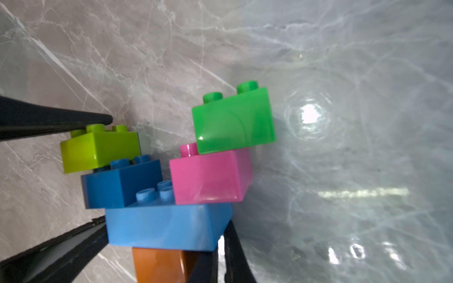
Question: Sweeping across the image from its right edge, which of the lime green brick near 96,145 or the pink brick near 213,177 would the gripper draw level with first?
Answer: the pink brick

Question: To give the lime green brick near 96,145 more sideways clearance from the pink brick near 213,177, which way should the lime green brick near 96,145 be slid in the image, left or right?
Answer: left

